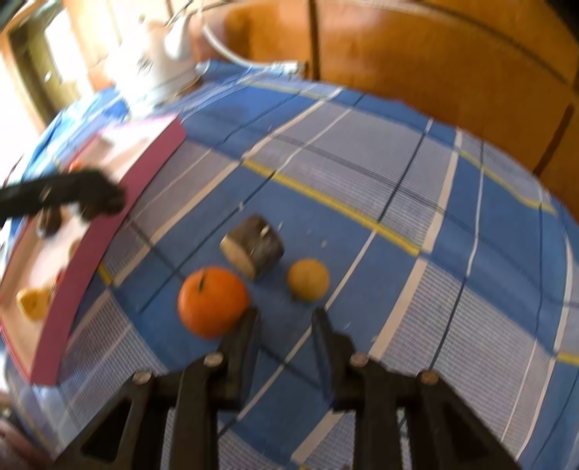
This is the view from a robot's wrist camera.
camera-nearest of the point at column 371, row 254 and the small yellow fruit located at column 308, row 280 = small yellow fruit located at column 308, row 280
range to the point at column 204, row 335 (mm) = 107
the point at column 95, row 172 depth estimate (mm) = 90
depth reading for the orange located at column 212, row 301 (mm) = 106
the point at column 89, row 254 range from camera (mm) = 141
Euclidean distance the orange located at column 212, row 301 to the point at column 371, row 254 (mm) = 103
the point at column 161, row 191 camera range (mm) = 197
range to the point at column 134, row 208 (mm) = 187
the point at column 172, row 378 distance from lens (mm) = 65
